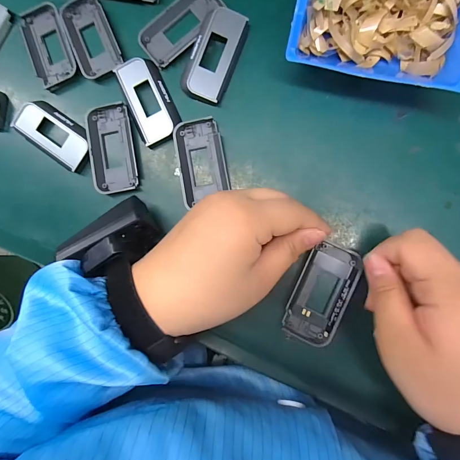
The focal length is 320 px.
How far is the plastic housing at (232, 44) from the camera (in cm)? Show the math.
Endpoints: (232, 9), (198, 98)
True span ≈ 7.8 cm
Apparent span = √((232 - 198)² + (98 - 9)²) = 95 px
Depth = focal length × true span / apparent span = 320 × 7.8 / 95 = 26.3 cm
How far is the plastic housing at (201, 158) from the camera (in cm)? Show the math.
Endpoints: (182, 122), (197, 202)
True span ≈ 6.7 cm
Apparent span = √((197 - 182)² + (202 - 122)²) = 81 px
Depth = focal length × true span / apparent span = 320 × 6.7 / 81 = 26.5 cm
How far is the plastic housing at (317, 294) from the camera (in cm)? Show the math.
Endpoints: (341, 247), (299, 340)
True span ≈ 7.8 cm
Apparent span = √((341 - 299)² + (340 - 247)²) = 102 px
Depth = focal length × true span / apparent span = 320 × 7.8 / 102 = 24.5 cm
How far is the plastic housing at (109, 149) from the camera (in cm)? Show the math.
Endpoints: (105, 105), (118, 192)
True span ≈ 7.5 cm
Apparent span = √((118 - 105)² + (192 - 105)²) = 88 px
Depth = focal length × true span / apparent span = 320 × 7.5 / 88 = 27.3 cm
